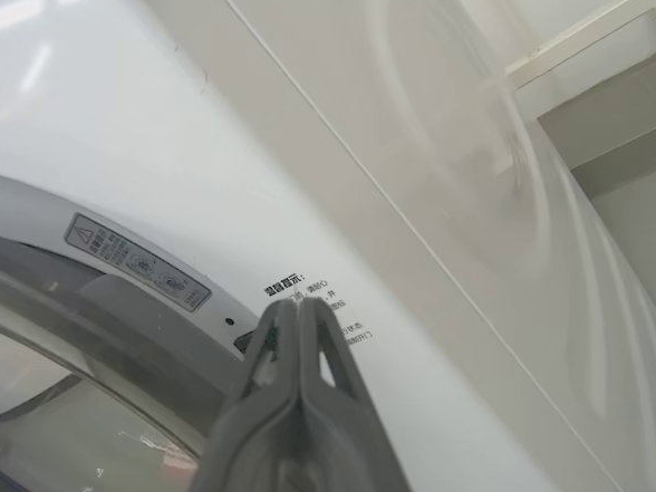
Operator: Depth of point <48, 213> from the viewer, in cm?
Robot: Looks like 23.5 centimeters.
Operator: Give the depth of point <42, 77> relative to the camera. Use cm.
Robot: 19.1 centimeters, roughly.
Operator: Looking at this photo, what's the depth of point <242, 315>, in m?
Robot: Around 0.245 meters.
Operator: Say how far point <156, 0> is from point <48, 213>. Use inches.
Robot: Around 4.4 inches.
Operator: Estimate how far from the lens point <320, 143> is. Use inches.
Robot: Somewhere near 8.7 inches.
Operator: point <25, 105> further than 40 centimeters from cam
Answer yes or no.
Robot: no
